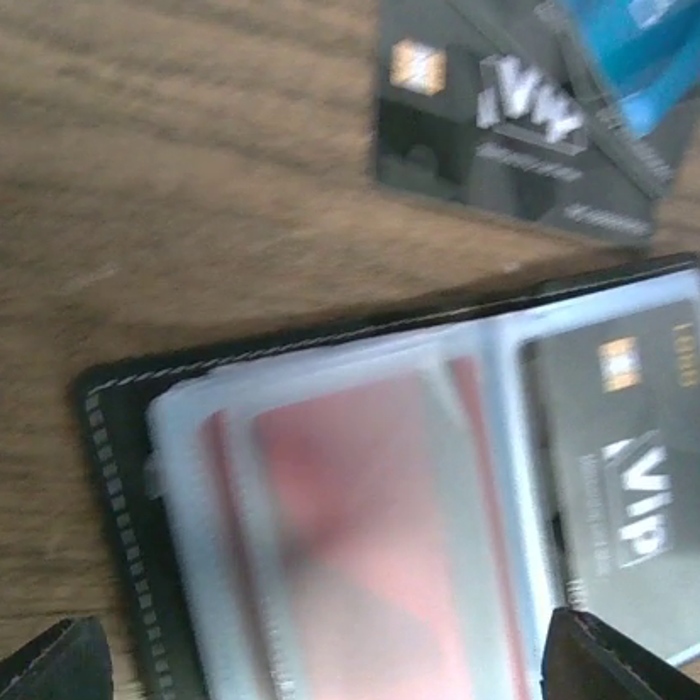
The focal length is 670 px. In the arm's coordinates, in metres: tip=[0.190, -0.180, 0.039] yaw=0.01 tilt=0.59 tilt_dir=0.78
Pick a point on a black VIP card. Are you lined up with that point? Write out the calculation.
Black VIP card: at (639, 453)
Spot straight below the gripper: (261, 601)
Offset right in the picture ≈ 0.093 m
Offset up in the picture ≈ 0.022 m
Picture right, in the arm's axes = (cos(yaw), sin(yaw)) = (cos(0.01), sin(0.01)) = (1.000, 0.010)
Picture up, in the arm's axes = (-sin(yaw), cos(yaw)) = (-0.010, 1.000)
Move = offset right × picture right + offset up × picture up = 0.093 × (1.000, 0.010) + 0.022 × (-0.010, 1.000) = (0.093, 0.023) m
Goal = tip + move = (0.190, -0.180) + (0.093, 0.023) = (0.283, -0.157) m
Length of the move = √(0.093² + 0.023²) = 0.096 m
Lined up (within 0.02 m)? 0.096 ≥ 0.02, so no
